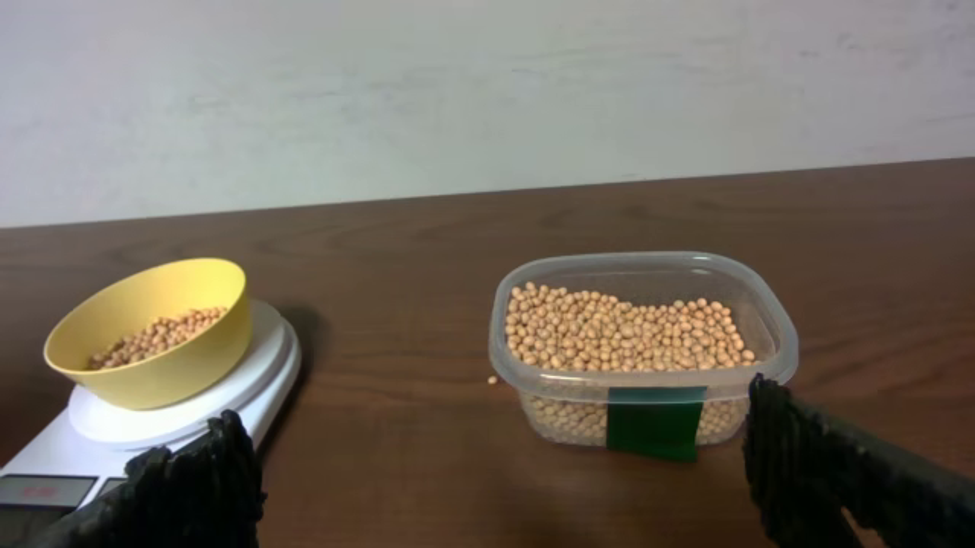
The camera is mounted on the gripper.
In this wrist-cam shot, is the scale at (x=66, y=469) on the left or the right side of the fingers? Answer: left
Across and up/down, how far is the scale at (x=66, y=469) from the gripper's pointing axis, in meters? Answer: 0.252 to the left; 0.160 down
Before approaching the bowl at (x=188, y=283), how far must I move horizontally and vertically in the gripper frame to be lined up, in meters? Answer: 0.224 to the left; 0.091 down
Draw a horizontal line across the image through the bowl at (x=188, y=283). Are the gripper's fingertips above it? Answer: no
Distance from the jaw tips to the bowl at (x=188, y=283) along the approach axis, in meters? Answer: 0.260
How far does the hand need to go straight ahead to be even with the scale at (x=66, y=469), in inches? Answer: 5.7
